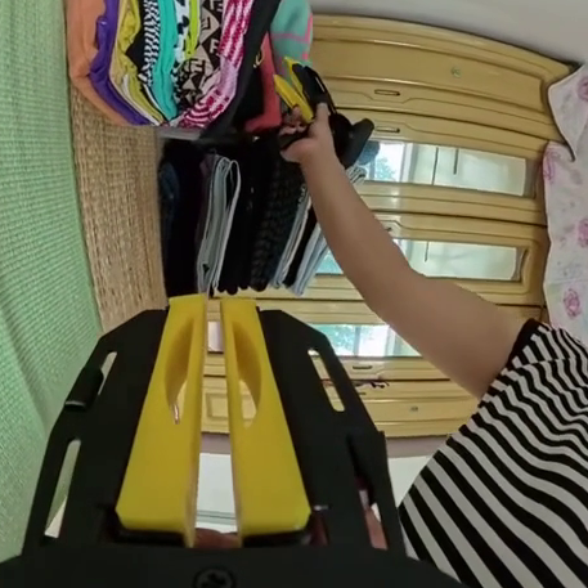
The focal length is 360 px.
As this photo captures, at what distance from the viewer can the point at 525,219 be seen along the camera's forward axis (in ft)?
4.608

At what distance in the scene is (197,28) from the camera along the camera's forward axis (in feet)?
1.307

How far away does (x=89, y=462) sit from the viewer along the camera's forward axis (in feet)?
0.202

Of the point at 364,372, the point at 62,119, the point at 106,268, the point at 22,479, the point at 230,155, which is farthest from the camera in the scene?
the point at 364,372

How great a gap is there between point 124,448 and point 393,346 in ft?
5.185

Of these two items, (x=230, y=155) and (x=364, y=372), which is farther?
(x=364, y=372)

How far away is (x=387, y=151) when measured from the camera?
49.34 inches

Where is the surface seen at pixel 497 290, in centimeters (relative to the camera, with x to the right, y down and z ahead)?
(91.1, -2.5, 151.1)

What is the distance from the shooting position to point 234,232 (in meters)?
0.891

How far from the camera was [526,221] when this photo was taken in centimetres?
140.8

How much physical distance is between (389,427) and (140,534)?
72.17 inches

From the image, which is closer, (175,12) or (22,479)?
(22,479)

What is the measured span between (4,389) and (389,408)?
5.325 ft

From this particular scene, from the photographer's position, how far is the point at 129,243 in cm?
62.9

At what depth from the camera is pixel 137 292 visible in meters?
0.675

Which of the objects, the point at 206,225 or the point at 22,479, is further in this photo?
the point at 206,225

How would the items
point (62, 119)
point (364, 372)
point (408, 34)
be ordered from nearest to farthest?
point (62, 119)
point (408, 34)
point (364, 372)

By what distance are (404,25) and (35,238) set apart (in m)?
1.415

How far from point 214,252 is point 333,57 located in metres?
0.820

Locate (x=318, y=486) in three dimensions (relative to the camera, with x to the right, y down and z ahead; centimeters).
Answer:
(0.6, 3.8, 6.7)

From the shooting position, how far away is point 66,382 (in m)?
0.398

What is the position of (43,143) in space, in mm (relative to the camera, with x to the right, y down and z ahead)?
(-283, -183, 334)

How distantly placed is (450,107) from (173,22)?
116.1 cm
